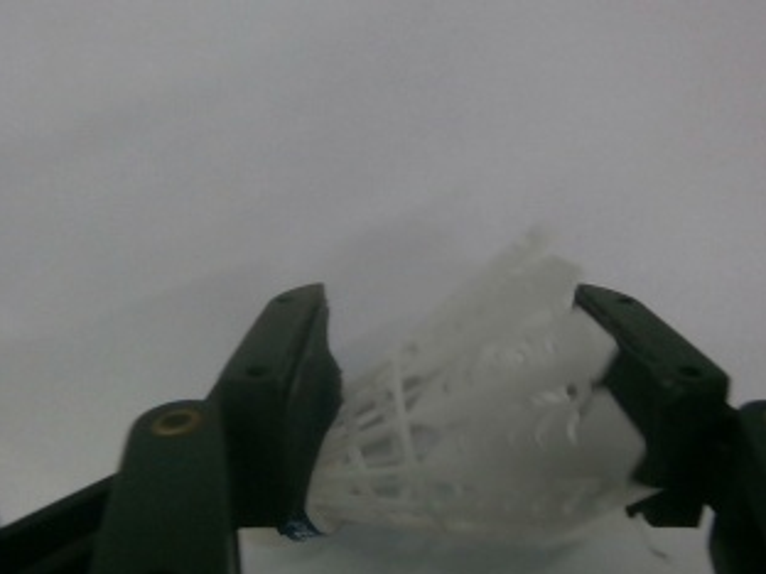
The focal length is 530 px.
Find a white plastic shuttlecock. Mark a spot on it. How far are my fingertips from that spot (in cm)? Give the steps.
Where the fingertips would meet: pixel (443, 329), depth ≈ 11.4 cm
White plastic shuttlecock: pixel (482, 445), depth ≈ 8.4 cm
Forward = object depth − fingertip depth = 8.4 − 11.4 = -3.0 cm
Right of the fingertips ≈ 0.4 cm
Down from the fingertips ≈ 1.6 cm
Distance = √(forward² + right² + down²) = √((-3.0)² + 0.4² + 1.6²) = 3.4 cm
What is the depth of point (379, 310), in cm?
13.4
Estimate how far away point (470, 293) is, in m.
0.13
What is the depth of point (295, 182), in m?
0.14
